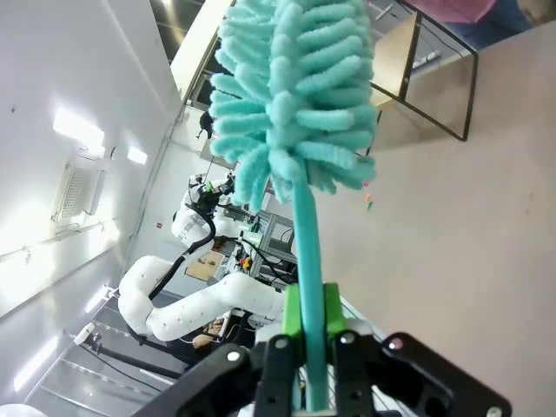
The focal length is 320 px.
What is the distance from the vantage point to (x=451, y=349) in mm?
371

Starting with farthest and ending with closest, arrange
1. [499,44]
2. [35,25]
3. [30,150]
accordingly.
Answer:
1. [30,150]
2. [35,25]
3. [499,44]

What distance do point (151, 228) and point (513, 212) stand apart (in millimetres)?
6029

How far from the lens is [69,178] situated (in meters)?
2.426

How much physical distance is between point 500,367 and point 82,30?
2.705 m

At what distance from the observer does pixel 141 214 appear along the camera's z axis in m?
5.672

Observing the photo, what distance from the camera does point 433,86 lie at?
0.608 metres

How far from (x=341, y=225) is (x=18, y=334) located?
294.7cm

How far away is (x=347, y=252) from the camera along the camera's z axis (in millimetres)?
778

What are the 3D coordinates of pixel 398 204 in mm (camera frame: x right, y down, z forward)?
(269, -26, 633)

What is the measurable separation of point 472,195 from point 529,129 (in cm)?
14.4

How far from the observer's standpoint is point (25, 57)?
129.1 cm

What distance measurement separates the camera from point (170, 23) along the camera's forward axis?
4813 mm

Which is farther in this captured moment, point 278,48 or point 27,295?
point 27,295

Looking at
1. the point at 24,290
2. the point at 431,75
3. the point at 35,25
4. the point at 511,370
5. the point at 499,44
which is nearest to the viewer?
the point at 511,370

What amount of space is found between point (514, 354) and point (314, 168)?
35.6 cm

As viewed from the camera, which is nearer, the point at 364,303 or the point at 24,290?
the point at 364,303

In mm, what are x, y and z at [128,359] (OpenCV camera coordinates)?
(-320, 318, 607)

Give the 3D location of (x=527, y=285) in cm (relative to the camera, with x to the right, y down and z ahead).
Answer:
(31.0, 8.3, 28.6)

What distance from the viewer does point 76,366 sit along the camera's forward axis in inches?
108.58

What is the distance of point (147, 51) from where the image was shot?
3.098 metres

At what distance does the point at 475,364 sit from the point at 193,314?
80.1cm

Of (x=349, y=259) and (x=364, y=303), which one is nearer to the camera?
(x=364, y=303)
